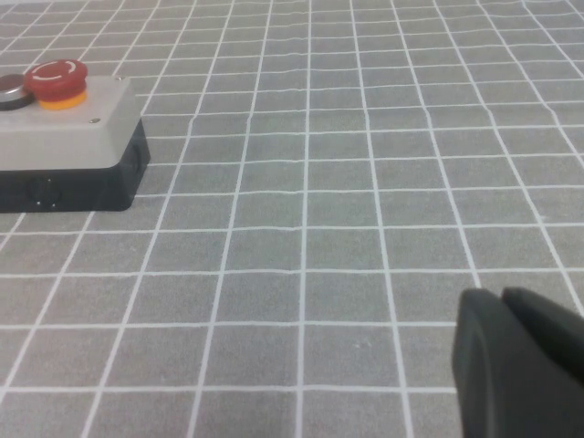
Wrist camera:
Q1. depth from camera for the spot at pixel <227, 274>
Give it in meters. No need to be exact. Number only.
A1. 0.32

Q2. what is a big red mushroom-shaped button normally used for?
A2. stopping a machine in an emergency

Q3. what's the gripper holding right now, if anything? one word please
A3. nothing

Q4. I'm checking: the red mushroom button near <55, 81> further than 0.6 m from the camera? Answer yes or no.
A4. no

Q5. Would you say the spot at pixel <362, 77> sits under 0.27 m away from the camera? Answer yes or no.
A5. no

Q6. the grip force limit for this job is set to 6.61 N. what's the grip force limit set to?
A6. 6.61 N

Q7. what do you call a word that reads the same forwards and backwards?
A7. it's called a palindrome.

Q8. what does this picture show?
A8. a grey surface marked with a white grid, with a button box at the left and a dark rounded shape in the bottom right corner.

